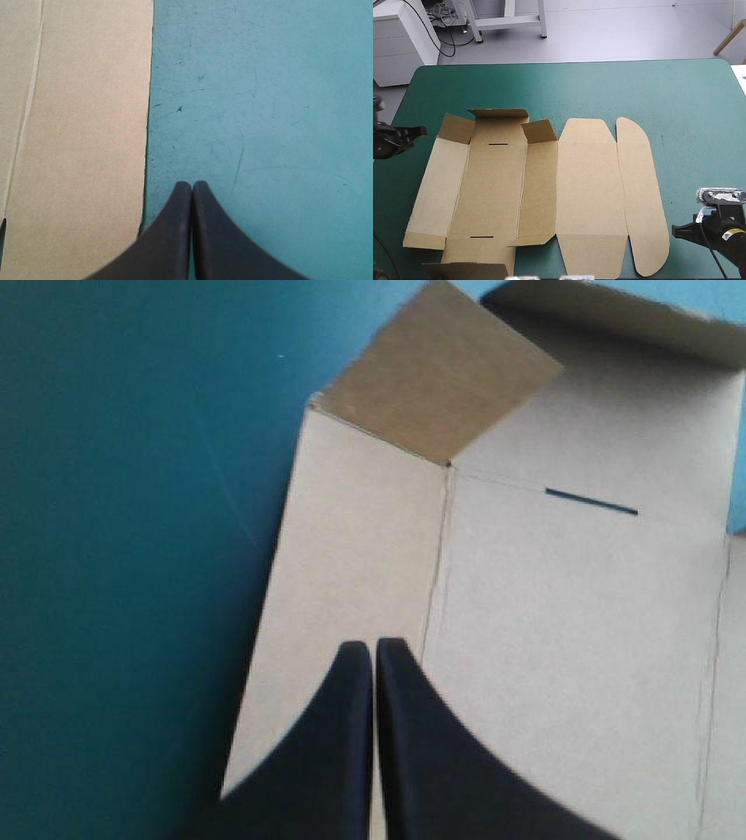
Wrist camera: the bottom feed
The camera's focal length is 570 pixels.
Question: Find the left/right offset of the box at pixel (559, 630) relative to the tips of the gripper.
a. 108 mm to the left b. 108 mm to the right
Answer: b.

